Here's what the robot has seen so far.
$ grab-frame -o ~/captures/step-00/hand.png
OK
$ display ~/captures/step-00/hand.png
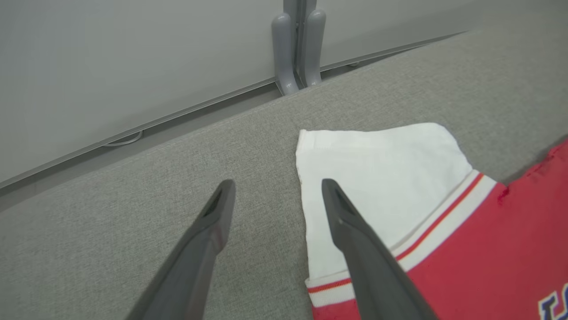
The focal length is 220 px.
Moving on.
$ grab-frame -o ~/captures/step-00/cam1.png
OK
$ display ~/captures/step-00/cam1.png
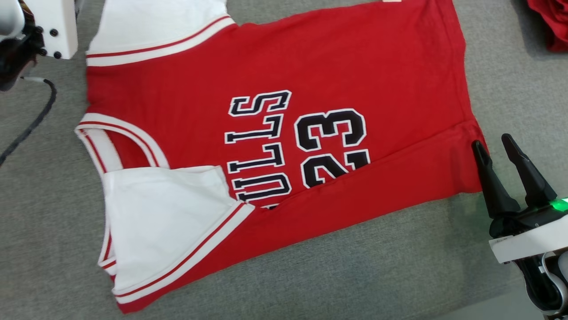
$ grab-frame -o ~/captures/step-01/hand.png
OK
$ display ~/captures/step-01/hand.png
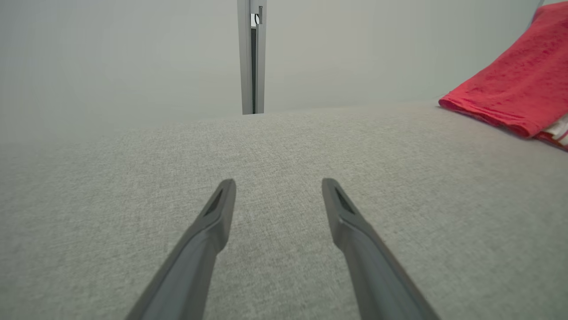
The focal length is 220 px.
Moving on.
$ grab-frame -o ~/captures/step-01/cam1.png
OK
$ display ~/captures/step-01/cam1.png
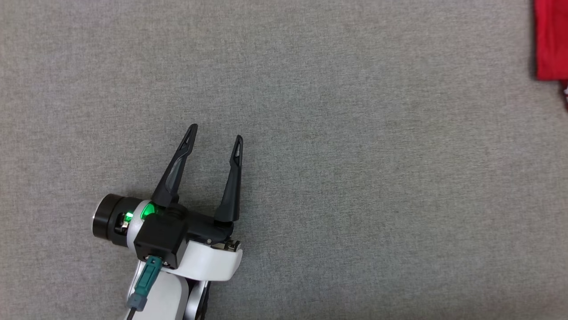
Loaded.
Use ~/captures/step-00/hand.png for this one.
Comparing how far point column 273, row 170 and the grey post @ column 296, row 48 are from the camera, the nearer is point column 273, row 170.
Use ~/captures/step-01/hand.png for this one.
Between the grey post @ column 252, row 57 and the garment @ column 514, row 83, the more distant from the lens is the grey post.
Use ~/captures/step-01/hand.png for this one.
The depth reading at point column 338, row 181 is 7 inches.
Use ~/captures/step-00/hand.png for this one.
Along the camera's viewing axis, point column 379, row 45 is 22 inches out.
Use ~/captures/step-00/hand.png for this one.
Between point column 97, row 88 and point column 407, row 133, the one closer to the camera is point column 407, row 133.
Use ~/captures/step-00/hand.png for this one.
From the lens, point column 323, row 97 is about 9 inches away.
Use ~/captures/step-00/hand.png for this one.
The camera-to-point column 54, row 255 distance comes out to 6 inches.
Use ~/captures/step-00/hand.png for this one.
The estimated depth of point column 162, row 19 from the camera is 13 inches.
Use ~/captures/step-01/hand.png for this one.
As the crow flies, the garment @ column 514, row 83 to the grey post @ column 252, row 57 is 21 inches.
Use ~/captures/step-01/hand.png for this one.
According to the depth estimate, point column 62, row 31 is 16 inches from the camera.
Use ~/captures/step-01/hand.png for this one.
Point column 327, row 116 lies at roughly 12 inches from the camera.
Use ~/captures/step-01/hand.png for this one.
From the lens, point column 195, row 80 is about 21 inches away.
